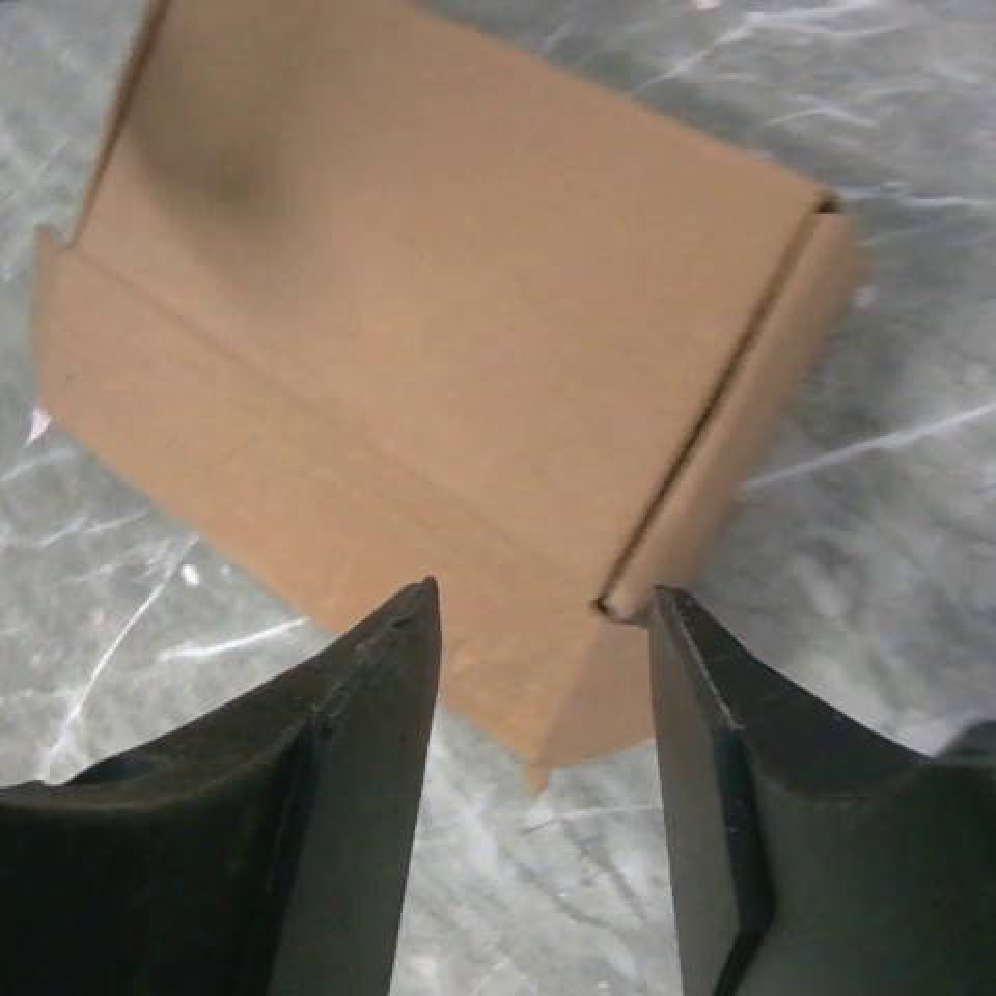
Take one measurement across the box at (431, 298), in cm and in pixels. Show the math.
Real size ≈ 13.6 cm
Edges: (292, 599), (541, 61)
Size in pixels = √((541 − 292)² + (599 − 61)²) = 593 px
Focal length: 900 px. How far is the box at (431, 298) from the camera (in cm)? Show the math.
Distance from the camera = focal length × real size ÷ size in pixels = 900 × 13.6 ÷ 593 = 20.6 cm
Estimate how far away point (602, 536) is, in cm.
18.2
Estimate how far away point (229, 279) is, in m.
0.218
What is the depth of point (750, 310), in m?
0.169
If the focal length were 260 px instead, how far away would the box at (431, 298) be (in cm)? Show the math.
Distance from the camera = focal length × real size ÷ size in pixels = 260 × 13.6 ÷ 593 = 6.0 cm
